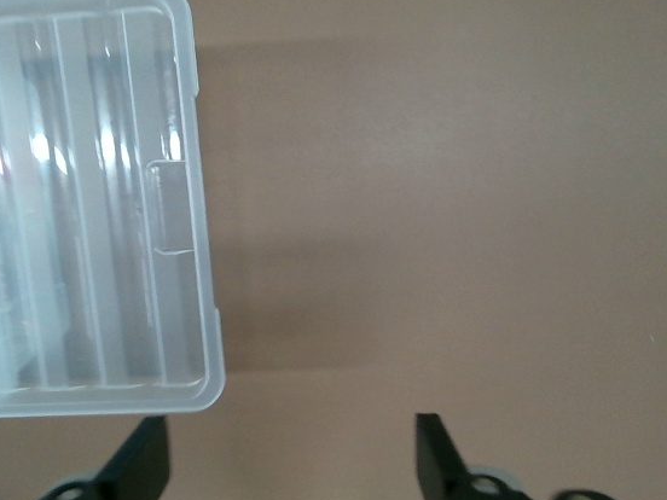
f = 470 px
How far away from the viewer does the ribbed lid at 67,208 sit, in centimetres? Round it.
57

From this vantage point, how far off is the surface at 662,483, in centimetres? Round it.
64

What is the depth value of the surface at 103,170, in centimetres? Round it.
55

